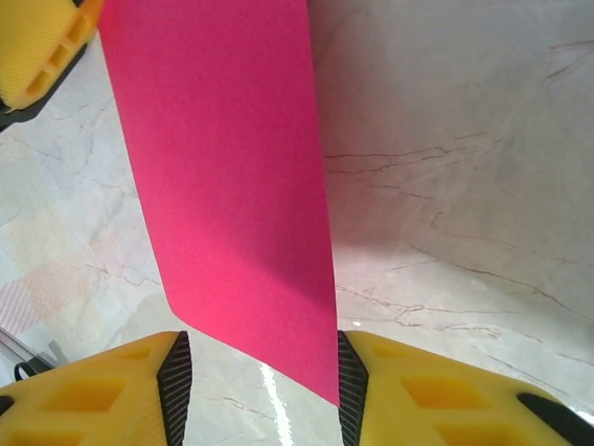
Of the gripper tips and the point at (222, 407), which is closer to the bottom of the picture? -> the point at (222, 407)
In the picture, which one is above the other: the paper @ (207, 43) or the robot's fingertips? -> the paper @ (207, 43)
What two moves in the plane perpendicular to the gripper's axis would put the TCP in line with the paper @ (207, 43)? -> left 1.4 cm; up 6.1 cm
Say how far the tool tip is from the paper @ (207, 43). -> about 7.9 cm
